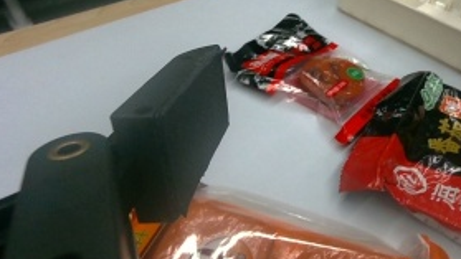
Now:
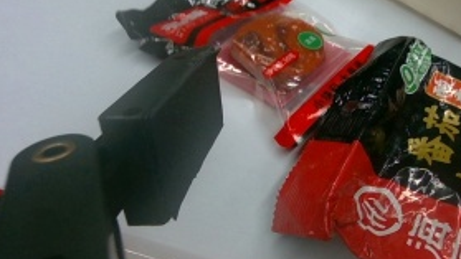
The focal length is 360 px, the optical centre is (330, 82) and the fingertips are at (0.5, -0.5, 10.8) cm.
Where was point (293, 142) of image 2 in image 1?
[347, 141]
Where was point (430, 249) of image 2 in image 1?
[446, 202]
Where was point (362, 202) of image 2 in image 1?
[399, 175]
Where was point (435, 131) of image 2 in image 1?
[447, 134]
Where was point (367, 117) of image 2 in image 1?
[399, 123]
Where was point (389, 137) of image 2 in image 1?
[414, 137]
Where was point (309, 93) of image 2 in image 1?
[356, 110]
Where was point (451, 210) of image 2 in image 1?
[460, 180]
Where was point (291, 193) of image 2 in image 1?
[351, 168]
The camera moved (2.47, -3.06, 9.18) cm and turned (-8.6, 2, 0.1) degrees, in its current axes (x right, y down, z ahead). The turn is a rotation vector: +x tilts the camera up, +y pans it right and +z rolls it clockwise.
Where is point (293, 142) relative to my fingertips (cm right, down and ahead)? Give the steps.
Same point in image 1: (347, 141)
Lens distortion: small
With the camera's turn undone = (347, 141) rotated by (8.6, -2, -0.1) degrees = (334, 86)
Shift in y = 86 - 142 = -56 px
Pixels from centre = 86 - 82 = 4 px
Depth = (focal length × move down - pixels from centre × move ahead) / shift = (360 × (-3.06) - 4 × 9.18) / (-56) = (-1101.6 - 36.72) / (-56) = -1138.32 / (-56) = 20.3 cm
Right of the camera = (x - centre x) × depth / focal length = (293 - 330) × 20.3 / 360 = -2.1 cm
Down from the camera = (y - centre y) × depth / focal length = (142 - 82) × 20.3 / 360 = 3.4 cm
Offset = (right, down, depth) - fingertips = (-2.1, 3.4, 20.3) - (0.5, -0.5, 10.8) = (-2.6, 3.9, 9.5) cm
Between the fingers? no
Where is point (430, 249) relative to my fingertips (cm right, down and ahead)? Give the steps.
Same point in image 1: (446, 202)
Lens distortion: small
With the camera's turn undone = (446, 202) rotated by (8.6, -2, -0.1) degrees = (428, 143)
Shift in y = 143 - 249 = -106 px
Pixels from centre = 143 - 82 = 61 px
Depth = (focal length × move down - pixels from centre × move ahead) / shift = (360 × (-3.06) - 61 × 9.18) / (-106) = (-1101.6 - 559.98) / (-106) = -1661.58 / (-106) = 15.7 cm
Right of the camera = (x - centre x) × depth / focal length = (430 - 330) × 15.7 / 360 = 4.4 cm
Down from the camera = (y - centre y) × depth / focal length = (249 - 82) × 15.7 / 360 = 7.3 cm
Offset = (right, down, depth) - fingertips = (4.4, 7.3, 15.7) - (0.5, -0.5, 10.8) = (3.9, 7.8, 4.9) cm
Between the fingers? no
